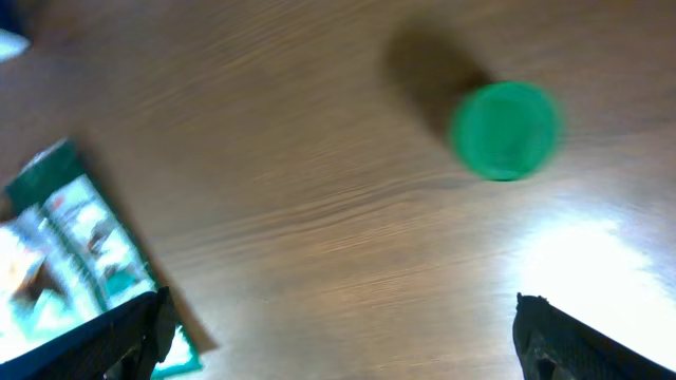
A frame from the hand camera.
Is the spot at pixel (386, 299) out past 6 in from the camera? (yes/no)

Yes

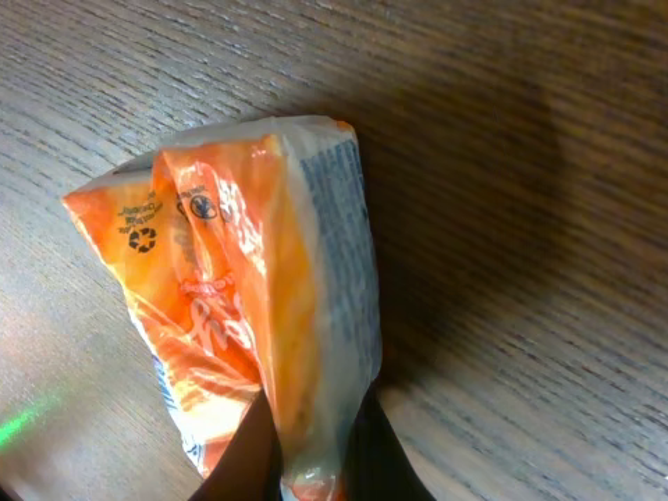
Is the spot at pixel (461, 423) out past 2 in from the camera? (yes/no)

Yes

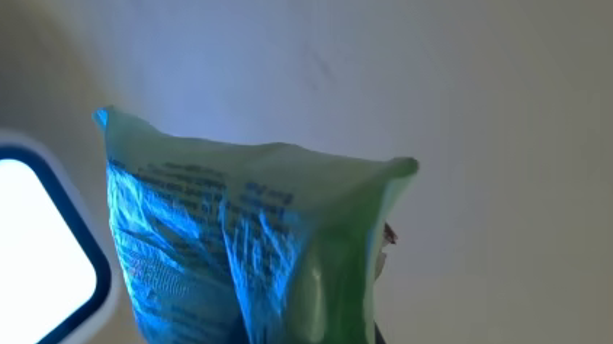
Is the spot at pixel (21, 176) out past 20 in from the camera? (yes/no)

No

